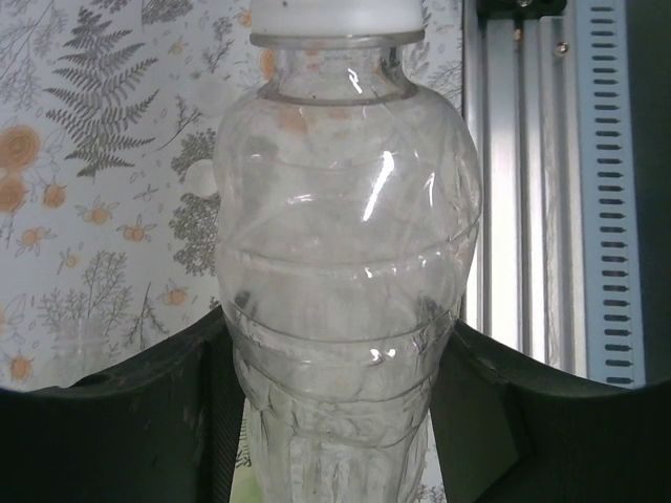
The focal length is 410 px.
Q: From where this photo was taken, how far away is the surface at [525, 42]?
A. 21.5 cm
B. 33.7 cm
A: B
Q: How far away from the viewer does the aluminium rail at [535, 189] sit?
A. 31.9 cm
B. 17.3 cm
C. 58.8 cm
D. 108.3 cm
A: A
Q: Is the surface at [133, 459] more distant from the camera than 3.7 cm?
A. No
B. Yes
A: B
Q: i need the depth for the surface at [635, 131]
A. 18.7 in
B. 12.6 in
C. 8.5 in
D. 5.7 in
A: B
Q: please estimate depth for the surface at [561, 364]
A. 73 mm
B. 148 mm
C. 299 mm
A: C
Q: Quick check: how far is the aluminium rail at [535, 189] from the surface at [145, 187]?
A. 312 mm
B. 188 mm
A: A
